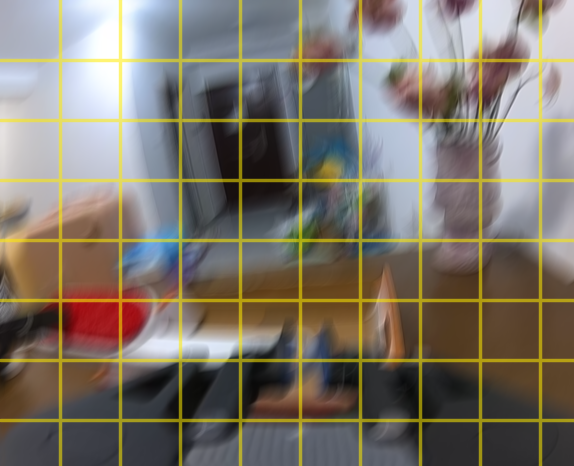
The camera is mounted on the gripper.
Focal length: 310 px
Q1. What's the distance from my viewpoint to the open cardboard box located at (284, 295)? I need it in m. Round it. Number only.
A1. 0.5

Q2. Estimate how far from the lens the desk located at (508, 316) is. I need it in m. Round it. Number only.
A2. 0.4

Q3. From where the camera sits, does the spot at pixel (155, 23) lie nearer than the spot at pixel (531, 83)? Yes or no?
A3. no

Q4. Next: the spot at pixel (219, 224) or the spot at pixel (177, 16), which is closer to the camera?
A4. spot at pixel (177, 16)

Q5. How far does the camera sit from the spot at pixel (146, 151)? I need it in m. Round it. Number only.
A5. 2.7

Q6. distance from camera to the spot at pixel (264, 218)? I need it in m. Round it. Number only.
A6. 4.2

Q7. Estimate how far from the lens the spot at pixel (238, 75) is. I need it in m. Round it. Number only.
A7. 4.3

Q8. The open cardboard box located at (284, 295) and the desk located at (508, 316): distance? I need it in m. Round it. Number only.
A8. 0.3

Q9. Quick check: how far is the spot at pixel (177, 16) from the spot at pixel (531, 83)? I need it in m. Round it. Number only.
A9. 3.6

